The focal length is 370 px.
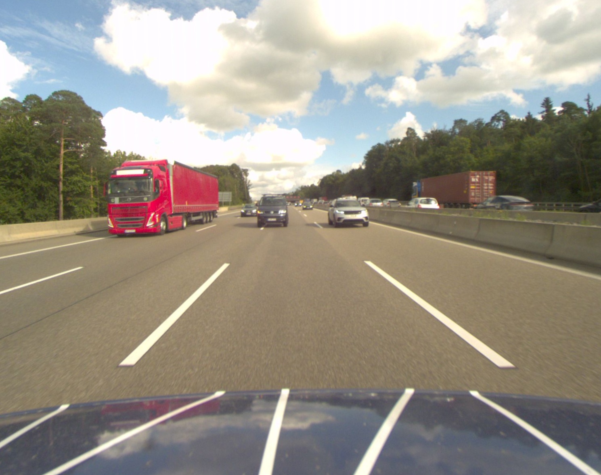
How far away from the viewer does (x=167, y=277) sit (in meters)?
8.41

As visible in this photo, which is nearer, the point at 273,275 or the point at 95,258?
the point at 273,275

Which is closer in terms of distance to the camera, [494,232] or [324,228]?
[494,232]

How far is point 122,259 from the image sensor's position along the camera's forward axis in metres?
11.4

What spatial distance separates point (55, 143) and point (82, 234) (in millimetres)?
45725

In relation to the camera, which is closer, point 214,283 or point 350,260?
point 214,283

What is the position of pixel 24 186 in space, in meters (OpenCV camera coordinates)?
(-41.10, -7.67, 52.20)

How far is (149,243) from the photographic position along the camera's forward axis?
15.7 metres

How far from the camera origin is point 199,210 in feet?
85.4

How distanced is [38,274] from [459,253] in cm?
1132

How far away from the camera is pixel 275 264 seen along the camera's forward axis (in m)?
9.92

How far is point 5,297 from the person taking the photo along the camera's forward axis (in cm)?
697

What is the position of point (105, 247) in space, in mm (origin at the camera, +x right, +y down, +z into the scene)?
(-7970, 364, 14709)

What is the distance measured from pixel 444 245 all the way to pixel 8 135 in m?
63.4

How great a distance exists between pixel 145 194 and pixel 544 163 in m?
73.6

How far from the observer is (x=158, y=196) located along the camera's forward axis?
17930 mm

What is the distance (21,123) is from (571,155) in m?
89.4

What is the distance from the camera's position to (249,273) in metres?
8.71

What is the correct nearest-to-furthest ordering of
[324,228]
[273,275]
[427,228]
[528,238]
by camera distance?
[273,275] < [528,238] < [427,228] < [324,228]

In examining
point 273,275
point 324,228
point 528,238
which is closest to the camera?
point 273,275

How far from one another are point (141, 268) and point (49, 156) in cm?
5785

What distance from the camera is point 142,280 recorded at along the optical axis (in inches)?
322

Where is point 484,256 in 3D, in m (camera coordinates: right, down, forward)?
(4.95, 0.48, 10.30)
